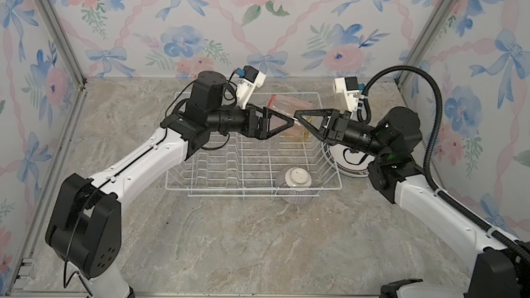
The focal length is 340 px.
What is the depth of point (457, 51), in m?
0.98
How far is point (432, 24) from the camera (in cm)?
105.3
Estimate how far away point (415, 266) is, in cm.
83.2
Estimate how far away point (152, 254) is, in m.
0.85
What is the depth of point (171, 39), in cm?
114.0
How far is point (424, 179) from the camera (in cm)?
57.4
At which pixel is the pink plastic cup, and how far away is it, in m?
(285, 104), 1.166 m
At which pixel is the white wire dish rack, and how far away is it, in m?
(295, 156), 1.027 m
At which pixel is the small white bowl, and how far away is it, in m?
(296, 177), 0.902 m
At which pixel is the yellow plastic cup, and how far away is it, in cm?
(302, 136), 70.9 cm
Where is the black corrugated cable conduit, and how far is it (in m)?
(496, 233), 0.455 m
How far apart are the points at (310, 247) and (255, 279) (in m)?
0.17
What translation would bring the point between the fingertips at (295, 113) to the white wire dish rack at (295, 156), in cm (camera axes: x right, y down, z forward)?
6.9, 13.0, 31.0
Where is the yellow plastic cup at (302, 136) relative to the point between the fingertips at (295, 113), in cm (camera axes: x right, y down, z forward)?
1.3, 4.7, -0.9
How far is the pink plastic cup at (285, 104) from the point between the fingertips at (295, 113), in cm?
45.4
